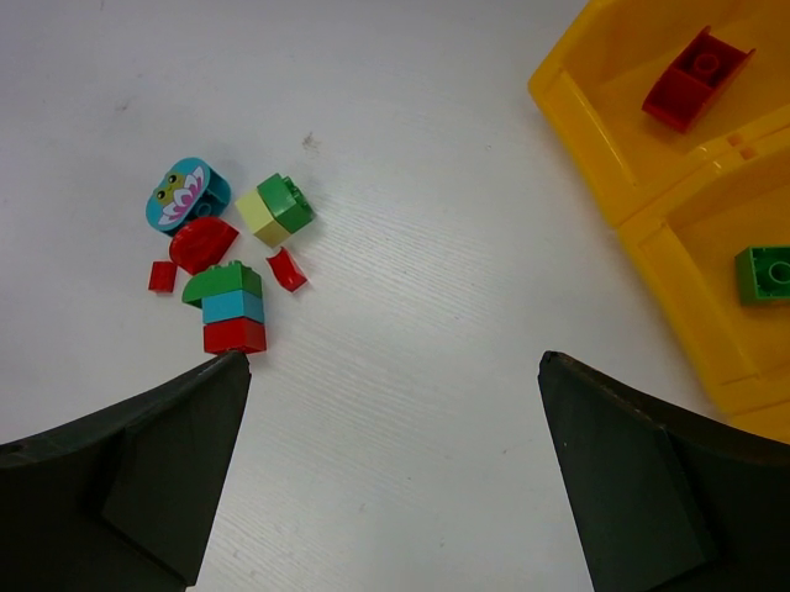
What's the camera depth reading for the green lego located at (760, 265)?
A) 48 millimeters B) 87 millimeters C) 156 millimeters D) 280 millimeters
D
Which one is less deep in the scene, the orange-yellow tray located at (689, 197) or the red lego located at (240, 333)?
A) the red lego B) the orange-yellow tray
B
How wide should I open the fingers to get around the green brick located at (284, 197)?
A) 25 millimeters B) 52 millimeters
A
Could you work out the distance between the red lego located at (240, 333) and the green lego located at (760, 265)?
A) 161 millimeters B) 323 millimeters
B
